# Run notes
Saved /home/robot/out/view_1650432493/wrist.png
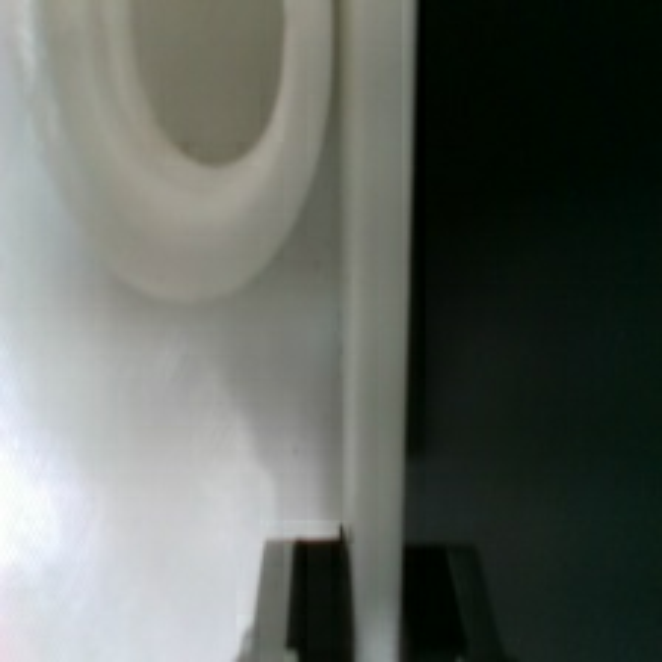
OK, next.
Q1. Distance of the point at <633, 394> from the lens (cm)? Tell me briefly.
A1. Estimated at 12.7cm.

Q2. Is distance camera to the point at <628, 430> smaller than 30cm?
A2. yes

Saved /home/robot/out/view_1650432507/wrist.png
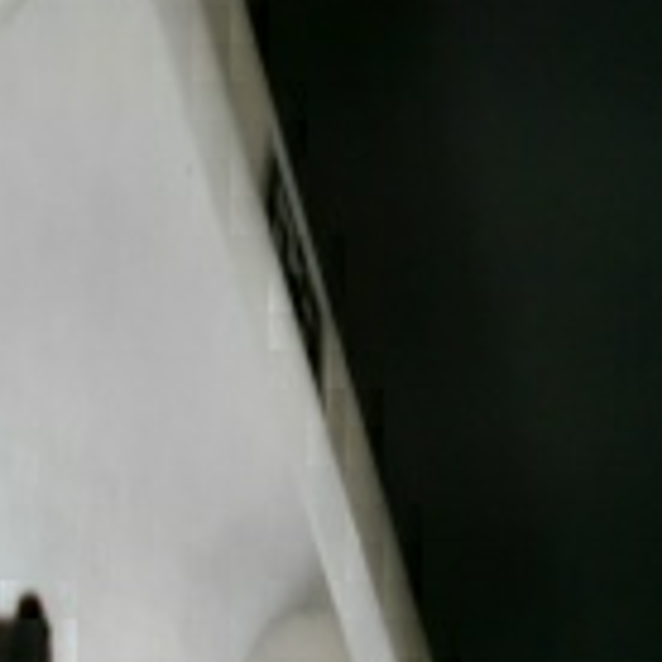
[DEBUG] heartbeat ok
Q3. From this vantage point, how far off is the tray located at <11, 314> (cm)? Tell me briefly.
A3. Maybe 14.0cm.

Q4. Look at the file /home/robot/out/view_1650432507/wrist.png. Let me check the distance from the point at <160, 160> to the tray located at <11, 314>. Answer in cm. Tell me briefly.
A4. Around 3.3cm, point to point.

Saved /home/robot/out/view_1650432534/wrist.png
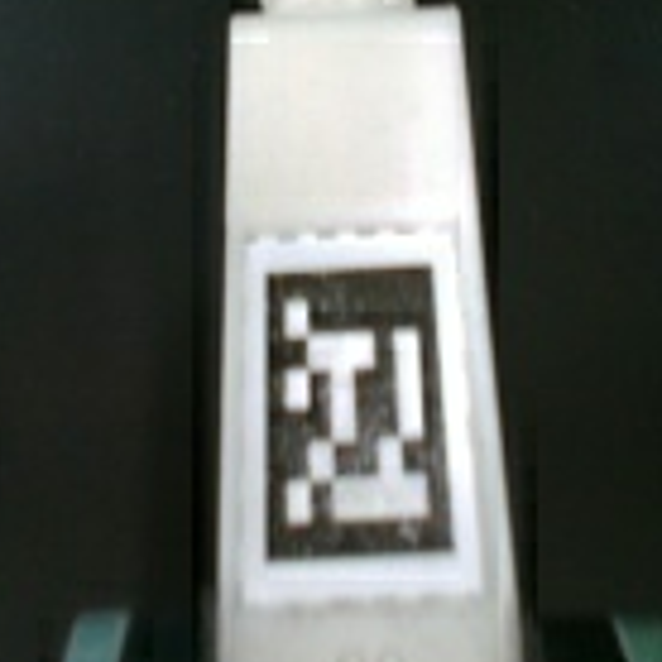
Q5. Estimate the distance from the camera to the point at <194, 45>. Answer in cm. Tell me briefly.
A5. 14.0cm from the camera.

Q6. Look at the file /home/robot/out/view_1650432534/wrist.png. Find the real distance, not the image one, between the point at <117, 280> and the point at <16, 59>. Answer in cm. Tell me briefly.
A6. It's about 3.7cm.

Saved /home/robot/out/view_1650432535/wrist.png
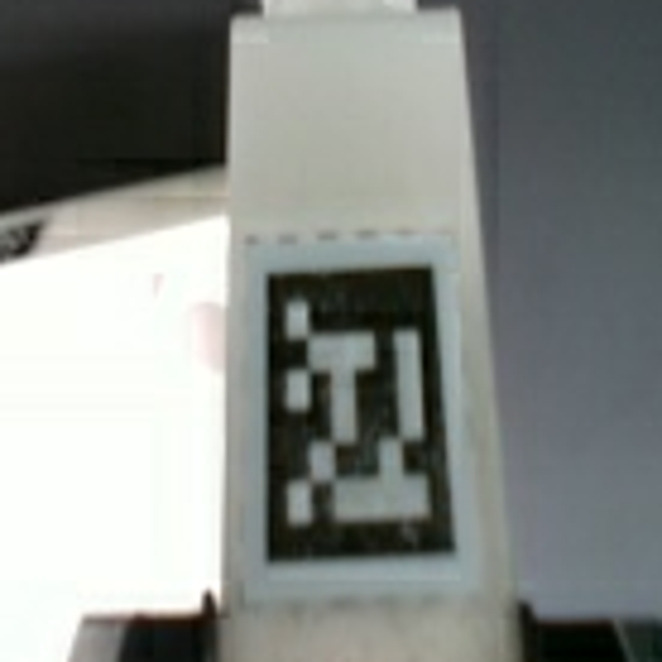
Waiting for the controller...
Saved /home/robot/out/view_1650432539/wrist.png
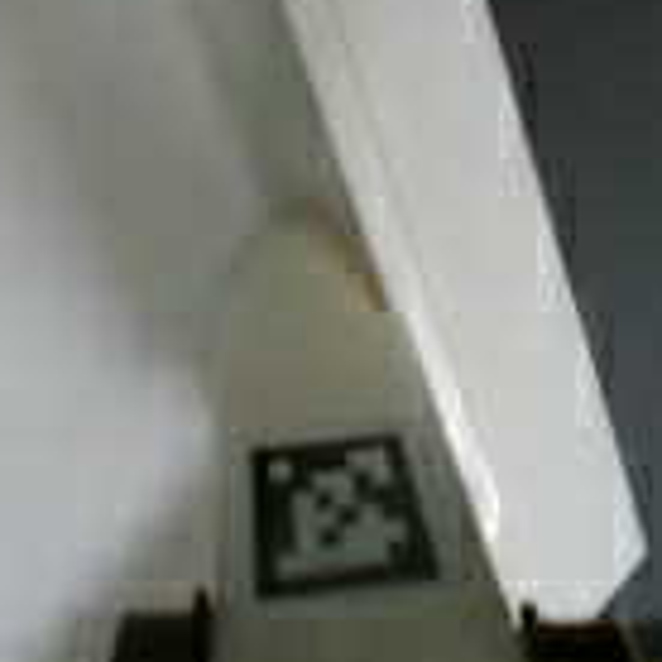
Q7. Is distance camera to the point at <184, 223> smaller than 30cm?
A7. yes

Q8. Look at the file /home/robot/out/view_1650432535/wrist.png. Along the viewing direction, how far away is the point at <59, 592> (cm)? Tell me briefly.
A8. Close to 25.7cm.

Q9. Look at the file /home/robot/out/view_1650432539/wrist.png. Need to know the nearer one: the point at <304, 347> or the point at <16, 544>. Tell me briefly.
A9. The point at <304, 347> is in front.

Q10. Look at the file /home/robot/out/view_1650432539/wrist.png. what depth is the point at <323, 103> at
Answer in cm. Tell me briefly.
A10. That's 11.9cm.

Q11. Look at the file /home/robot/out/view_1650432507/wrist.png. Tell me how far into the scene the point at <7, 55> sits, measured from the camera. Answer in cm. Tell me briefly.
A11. Roughly 12.8cm from the viewpoint.

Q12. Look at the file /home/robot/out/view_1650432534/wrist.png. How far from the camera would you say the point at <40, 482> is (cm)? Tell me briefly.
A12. 11.6cm or so.

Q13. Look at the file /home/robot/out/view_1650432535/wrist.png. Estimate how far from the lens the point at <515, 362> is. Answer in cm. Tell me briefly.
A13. It's about 25.9cm away.

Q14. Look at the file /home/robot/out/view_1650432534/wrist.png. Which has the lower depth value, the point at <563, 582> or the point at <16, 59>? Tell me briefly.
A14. Should be the point at <563, 582>.

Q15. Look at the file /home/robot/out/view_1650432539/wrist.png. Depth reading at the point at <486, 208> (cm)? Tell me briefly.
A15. 12.7cm, roughly.

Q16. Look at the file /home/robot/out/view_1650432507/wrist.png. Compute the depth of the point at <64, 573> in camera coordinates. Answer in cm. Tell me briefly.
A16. About 15.4cm.

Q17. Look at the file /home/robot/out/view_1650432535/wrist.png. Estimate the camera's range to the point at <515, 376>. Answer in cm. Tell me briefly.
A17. The depth is 26.1cm.

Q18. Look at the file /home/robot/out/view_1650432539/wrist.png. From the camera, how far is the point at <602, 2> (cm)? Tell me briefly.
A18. I'd say 15.3cm.

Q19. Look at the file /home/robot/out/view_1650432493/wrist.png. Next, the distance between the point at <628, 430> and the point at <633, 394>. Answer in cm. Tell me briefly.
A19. Estimated: 0.6cm.

